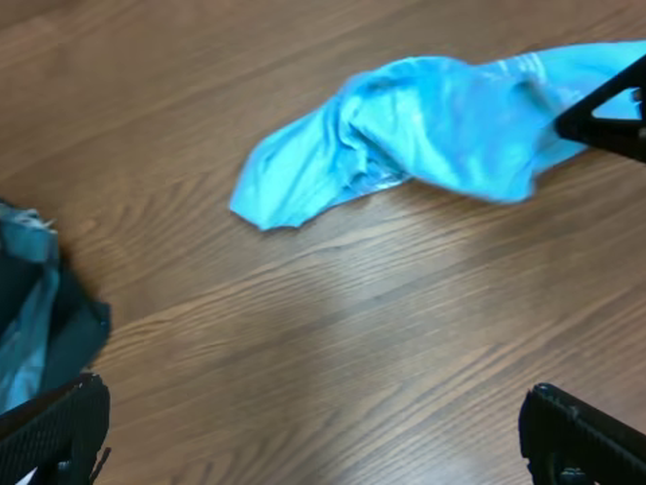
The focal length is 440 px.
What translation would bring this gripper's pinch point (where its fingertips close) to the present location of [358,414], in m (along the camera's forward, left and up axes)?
(0.350, -0.038, -0.141)

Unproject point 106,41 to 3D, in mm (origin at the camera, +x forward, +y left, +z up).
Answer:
(496, 249, 231)

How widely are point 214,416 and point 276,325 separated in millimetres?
113

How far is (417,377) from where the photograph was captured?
44.8 centimetres

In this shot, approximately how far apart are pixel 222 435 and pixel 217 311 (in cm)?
12.6

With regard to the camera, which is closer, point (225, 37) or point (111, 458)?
point (111, 458)

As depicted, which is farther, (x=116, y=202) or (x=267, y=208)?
(x=116, y=202)

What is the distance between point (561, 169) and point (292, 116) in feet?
0.974

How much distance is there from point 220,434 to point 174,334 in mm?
113

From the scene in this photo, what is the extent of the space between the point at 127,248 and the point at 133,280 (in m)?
0.036

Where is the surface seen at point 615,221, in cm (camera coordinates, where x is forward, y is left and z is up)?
(46.4, -31.0, 2.2)

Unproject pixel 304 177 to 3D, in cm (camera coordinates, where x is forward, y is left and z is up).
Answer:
(43.8, 1.8, 6.5)

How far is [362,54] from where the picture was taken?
49.0cm

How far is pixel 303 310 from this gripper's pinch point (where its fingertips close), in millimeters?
365

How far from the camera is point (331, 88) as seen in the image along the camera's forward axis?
19.12 inches

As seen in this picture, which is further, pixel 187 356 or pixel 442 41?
pixel 442 41

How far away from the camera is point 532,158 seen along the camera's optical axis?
407 millimetres

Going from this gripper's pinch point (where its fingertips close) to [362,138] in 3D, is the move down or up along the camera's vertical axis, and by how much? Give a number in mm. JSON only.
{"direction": "up", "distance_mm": 137}

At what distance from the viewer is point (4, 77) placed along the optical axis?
0.493m

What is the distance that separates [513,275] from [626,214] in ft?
0.455

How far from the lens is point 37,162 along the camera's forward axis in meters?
0.481

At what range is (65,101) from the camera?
48.9 cm

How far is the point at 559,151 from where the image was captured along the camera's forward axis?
16.31 inches

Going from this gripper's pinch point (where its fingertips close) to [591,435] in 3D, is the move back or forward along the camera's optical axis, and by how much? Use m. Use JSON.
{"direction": "back", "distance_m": 0.023}

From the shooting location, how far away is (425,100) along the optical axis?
42.0 centimetres
